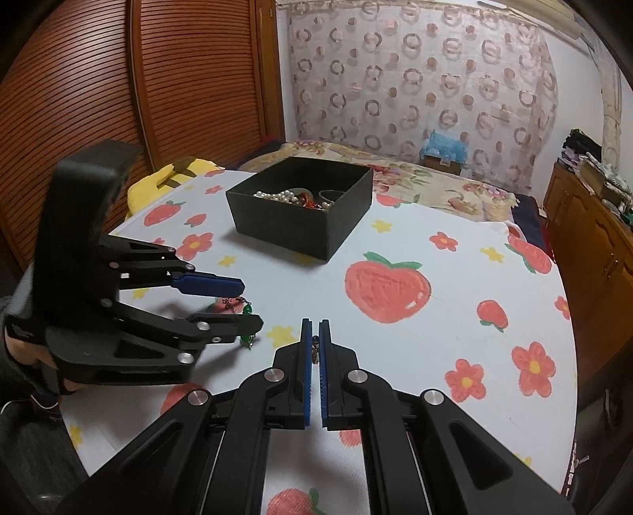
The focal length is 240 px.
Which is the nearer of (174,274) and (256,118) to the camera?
(174,274)

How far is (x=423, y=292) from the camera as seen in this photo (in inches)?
8.05

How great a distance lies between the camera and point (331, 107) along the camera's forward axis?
6.109ft

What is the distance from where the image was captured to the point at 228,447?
4.8 cm

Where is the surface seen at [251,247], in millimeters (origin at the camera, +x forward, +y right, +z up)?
(267, -71, 23)

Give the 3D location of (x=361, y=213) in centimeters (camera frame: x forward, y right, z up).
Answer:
(28.7, 5.6, 6.5)

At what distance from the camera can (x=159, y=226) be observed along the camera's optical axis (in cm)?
33.0

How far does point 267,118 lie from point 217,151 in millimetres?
432

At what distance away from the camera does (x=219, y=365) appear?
6.45 inches

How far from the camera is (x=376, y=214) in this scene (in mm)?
304

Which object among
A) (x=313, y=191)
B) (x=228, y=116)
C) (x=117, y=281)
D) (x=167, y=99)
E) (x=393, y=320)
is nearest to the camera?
(x=117, y=281)

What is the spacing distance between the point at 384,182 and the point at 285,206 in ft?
3.170

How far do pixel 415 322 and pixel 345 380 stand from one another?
12.6cm

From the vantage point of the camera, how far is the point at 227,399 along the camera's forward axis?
0.072 m

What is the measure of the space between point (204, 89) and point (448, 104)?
171.5 cm

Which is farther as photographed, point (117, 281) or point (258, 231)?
point (258, 231)

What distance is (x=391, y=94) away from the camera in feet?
5.085

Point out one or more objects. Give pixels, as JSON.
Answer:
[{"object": "small metal charm", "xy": [315, 350]}]
